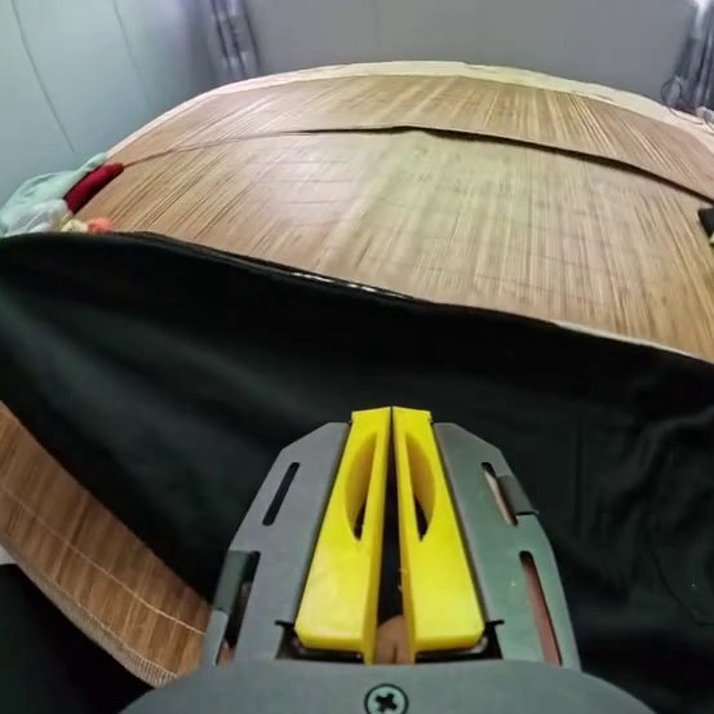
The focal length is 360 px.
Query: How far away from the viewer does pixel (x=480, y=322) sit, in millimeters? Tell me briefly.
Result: 244 millimeters, roughly.
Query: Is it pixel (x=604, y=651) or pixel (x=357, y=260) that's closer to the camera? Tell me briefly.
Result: Looks like pixel (x=604, y=651).
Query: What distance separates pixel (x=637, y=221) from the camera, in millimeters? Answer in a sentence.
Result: It's 368 millimeters away.
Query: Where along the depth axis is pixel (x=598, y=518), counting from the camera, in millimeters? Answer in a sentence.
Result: That's 166 millimeters.
